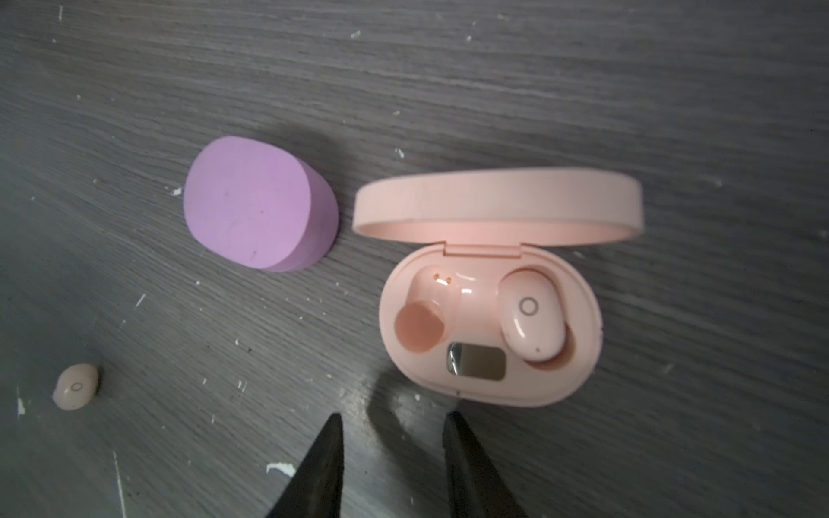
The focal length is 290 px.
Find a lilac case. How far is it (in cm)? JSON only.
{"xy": [260, 215], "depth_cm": 9.7}
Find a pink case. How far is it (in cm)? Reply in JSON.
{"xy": [489, 314], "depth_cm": 7.9}
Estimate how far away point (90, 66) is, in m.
0.183
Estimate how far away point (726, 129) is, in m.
0.080
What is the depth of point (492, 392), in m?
0.078
